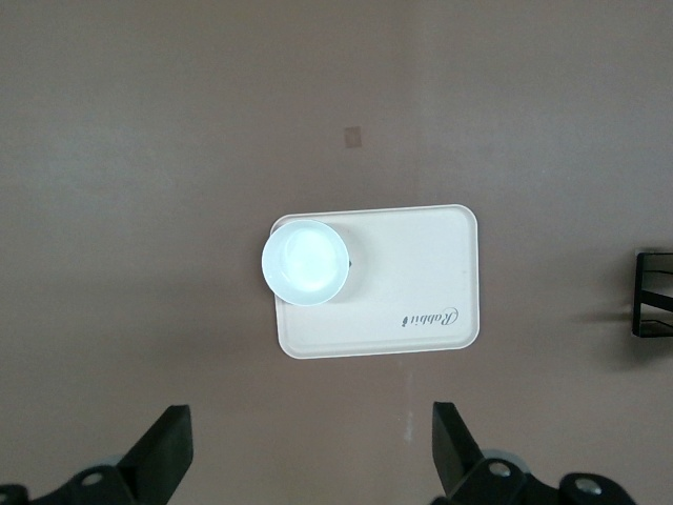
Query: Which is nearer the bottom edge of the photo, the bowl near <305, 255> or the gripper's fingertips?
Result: the gripper's fingertips
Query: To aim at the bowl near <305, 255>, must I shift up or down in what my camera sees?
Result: up
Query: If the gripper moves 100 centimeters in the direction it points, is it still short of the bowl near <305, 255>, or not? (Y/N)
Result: N
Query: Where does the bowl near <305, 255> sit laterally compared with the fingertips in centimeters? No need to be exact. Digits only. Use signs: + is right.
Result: -4
